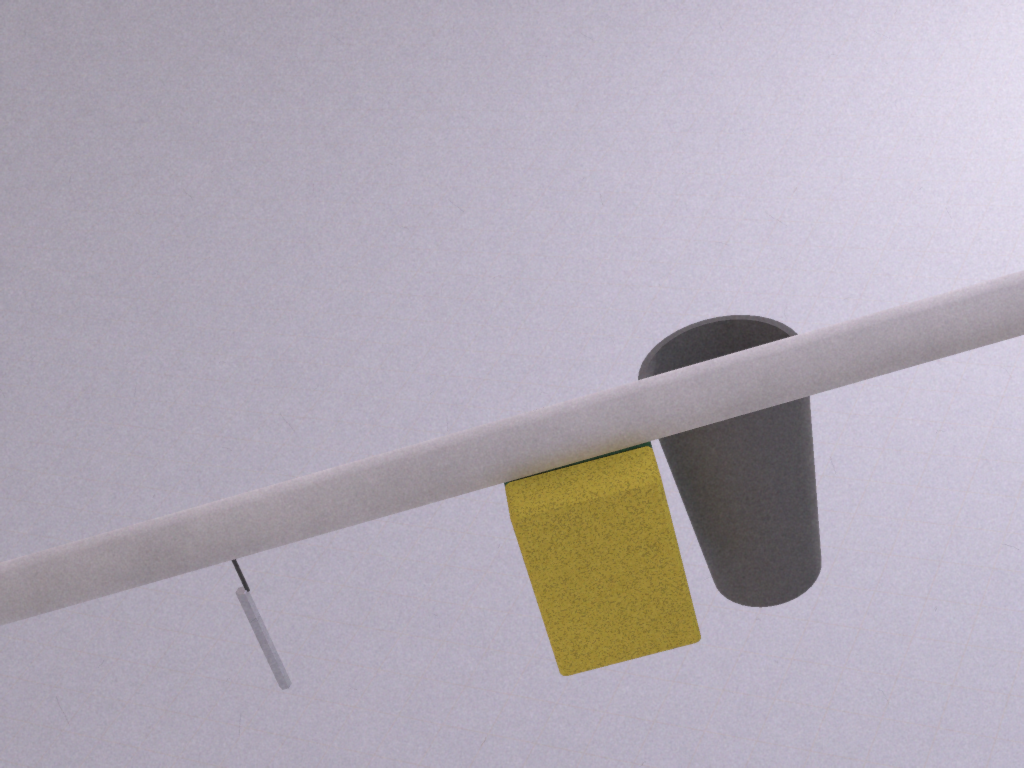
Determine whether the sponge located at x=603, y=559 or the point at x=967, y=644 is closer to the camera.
sponge located at x=603, y=559
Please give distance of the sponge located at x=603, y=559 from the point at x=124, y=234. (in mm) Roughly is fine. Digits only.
1153
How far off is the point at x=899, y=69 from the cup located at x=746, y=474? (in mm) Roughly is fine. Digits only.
1014
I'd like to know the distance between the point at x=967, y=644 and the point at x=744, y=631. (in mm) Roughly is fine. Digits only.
136
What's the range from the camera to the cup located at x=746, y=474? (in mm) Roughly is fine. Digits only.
688
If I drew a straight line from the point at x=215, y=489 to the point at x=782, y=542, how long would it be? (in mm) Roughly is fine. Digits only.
735
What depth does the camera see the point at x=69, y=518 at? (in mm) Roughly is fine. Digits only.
1388
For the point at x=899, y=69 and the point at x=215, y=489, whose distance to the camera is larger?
point at x=899, y=69
